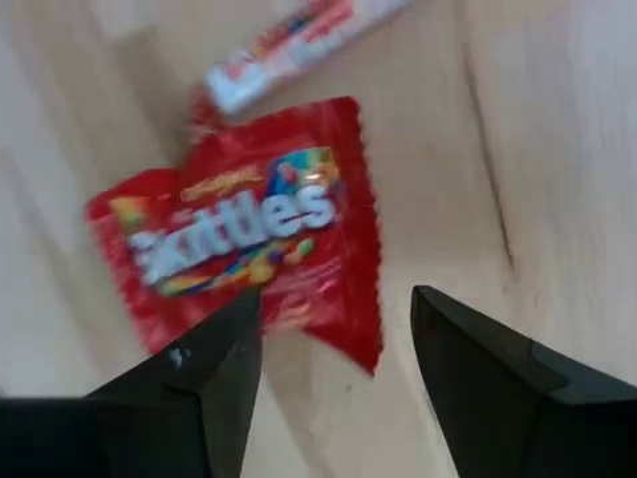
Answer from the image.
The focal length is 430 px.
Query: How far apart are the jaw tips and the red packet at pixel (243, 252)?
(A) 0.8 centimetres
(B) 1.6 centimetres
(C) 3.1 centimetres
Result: C
